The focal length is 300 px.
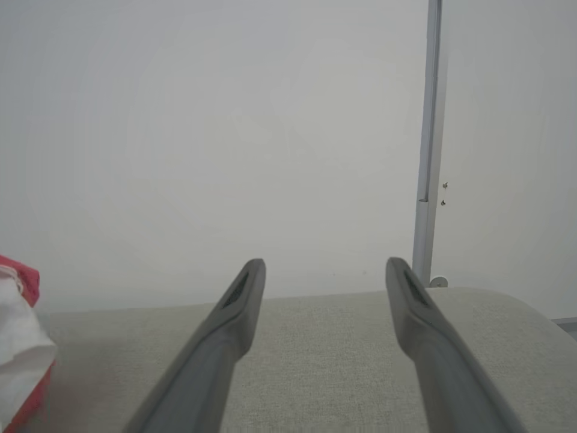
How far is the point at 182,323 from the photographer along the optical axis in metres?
0.417

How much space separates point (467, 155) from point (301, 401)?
0.591 metres

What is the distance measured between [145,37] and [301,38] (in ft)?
0.830

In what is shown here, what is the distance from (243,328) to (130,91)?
55.2cm

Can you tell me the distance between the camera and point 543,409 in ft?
0.782

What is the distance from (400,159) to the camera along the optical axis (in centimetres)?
54.9

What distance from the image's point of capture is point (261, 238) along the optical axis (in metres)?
0.588

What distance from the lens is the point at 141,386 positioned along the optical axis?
0.309 metres

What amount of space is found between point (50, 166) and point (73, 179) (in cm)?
4.3

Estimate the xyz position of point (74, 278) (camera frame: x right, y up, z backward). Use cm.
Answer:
(-40.8, -12.0, -60.7)

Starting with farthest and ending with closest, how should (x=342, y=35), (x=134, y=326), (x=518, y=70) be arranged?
(x=518, y=70), (x=342, y=35), (x=134, y=326)

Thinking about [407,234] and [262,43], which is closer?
[262,43]

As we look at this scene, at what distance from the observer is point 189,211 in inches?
22.56

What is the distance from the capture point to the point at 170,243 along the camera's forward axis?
0.589m

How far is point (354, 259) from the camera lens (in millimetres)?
601

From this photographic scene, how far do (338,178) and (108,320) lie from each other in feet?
1.403

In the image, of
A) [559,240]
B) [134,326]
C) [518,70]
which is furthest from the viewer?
[559,240]

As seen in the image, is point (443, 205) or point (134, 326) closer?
point (134, 326)

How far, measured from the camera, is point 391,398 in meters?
0.268

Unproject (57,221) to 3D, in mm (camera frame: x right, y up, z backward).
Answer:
(-419, -8, -577)

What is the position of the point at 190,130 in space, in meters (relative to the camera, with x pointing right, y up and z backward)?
(-0.169, 0.148, -0.536)

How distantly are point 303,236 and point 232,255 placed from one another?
0.141m

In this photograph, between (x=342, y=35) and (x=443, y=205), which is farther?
(x=443, y=205)
